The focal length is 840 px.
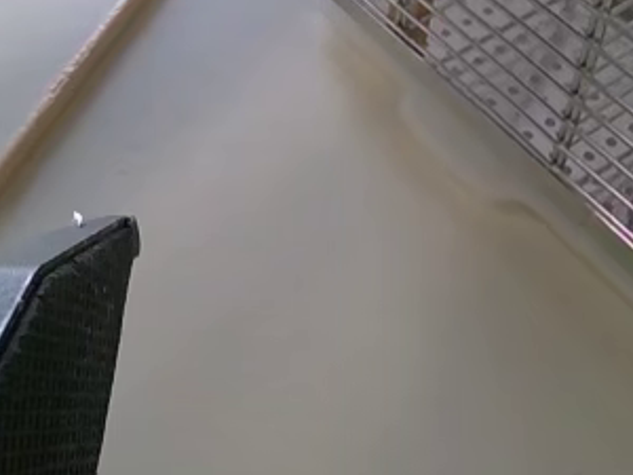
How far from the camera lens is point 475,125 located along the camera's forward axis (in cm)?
28.3

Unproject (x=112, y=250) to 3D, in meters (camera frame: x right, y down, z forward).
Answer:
(-0.023, 0.001, 0.094)

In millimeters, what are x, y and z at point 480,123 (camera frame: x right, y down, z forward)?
(55, -39, 281)

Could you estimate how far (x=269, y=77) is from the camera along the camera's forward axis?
1.009ft

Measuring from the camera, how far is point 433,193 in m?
0.272

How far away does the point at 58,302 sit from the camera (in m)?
0.078

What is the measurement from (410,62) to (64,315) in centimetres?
24.0

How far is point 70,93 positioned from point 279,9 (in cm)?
8.9

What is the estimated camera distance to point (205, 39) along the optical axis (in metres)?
0.320

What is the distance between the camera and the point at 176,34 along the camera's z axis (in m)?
0.322

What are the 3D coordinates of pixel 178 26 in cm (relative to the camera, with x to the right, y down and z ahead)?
(-5.5, -8.4, 32.6)

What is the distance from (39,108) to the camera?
0.294m

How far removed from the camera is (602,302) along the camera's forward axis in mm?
245

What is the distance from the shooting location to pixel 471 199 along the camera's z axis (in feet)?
0.887
